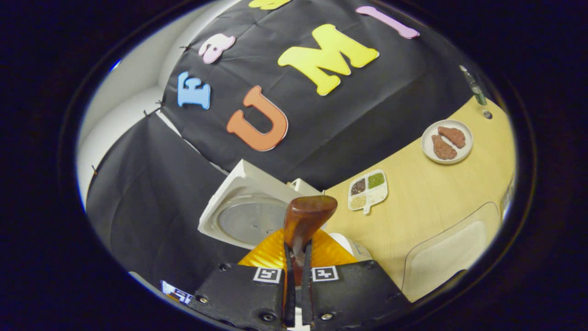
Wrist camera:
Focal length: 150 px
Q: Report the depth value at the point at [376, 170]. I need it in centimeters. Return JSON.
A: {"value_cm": 52.4}
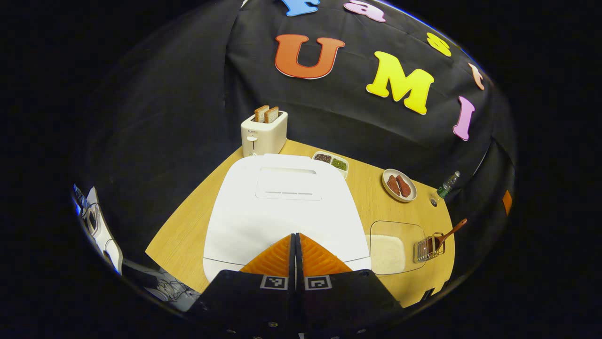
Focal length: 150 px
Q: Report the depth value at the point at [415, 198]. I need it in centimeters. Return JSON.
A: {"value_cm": 51.0}
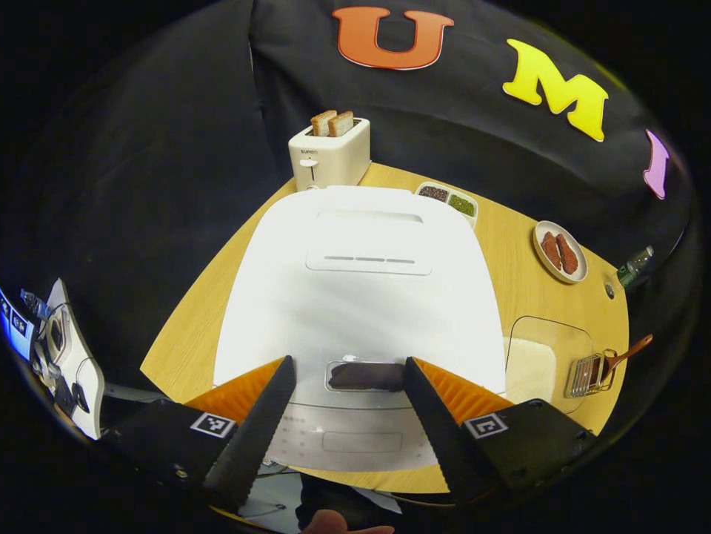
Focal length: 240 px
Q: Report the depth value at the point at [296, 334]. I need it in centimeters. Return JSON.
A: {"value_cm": 15.2}
